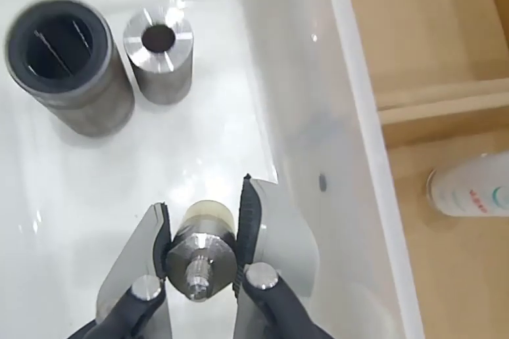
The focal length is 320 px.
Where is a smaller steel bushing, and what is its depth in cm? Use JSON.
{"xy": [160, 56], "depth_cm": 16.9}
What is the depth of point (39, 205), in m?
0.21
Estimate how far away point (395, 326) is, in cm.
13.0
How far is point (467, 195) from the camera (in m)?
0.19
